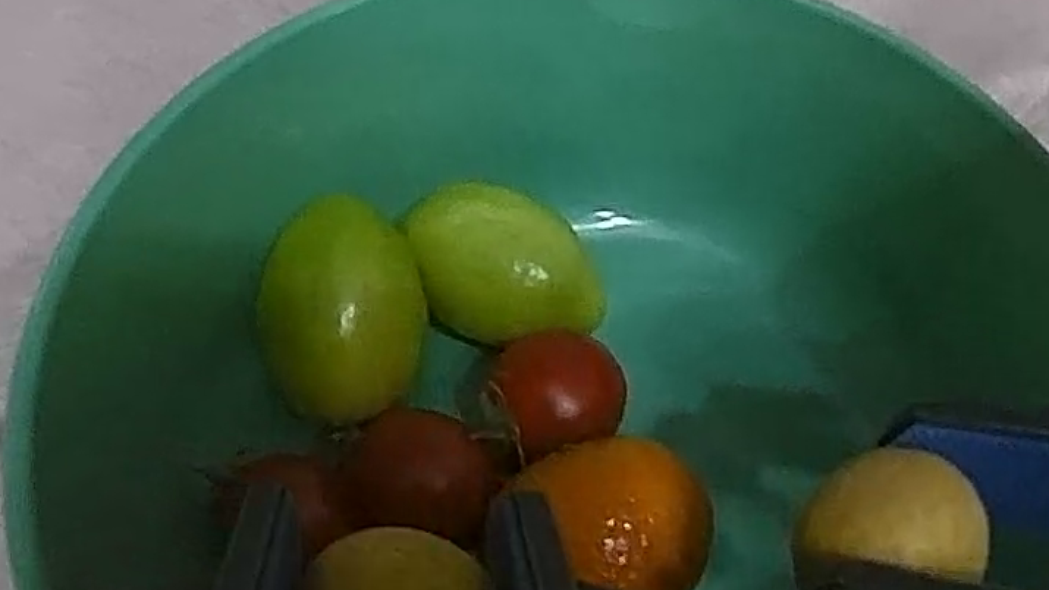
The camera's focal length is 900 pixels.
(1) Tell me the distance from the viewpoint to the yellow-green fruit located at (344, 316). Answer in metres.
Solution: about 0.192 m
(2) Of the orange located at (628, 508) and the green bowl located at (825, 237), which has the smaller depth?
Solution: the orange
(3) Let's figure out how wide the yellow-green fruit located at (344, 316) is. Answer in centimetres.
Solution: about 3.7 cm
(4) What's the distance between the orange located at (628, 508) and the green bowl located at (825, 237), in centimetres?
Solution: about 10.3 cm
